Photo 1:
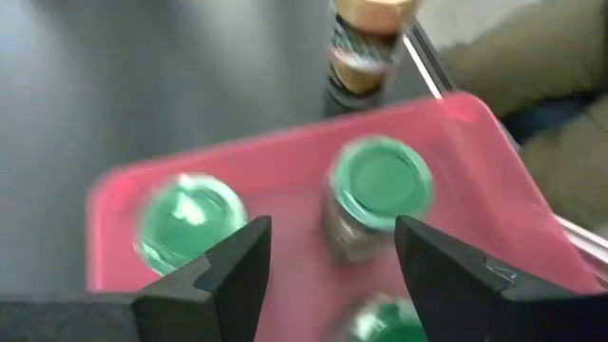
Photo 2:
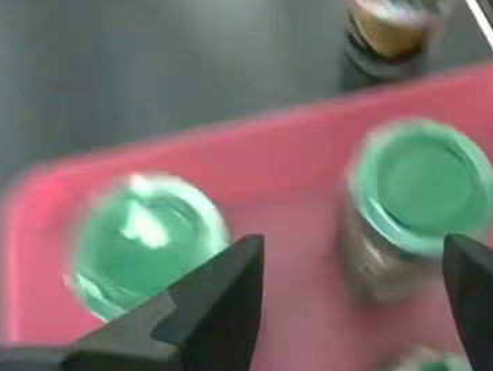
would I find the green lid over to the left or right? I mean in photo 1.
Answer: left
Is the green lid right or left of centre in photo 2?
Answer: left
